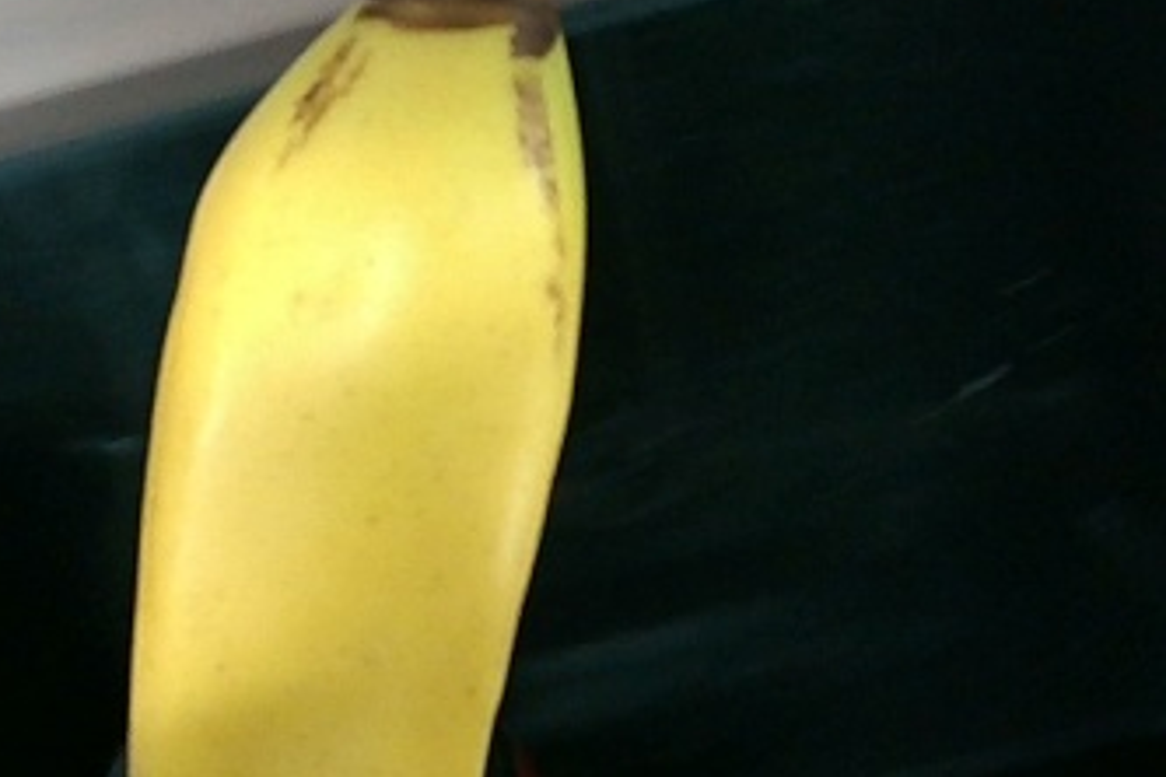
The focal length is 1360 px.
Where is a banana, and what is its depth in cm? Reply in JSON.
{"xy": [344, 526], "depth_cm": 11.0}
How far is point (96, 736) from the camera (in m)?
0.318
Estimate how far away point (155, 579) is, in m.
0.114
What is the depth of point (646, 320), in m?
0.290
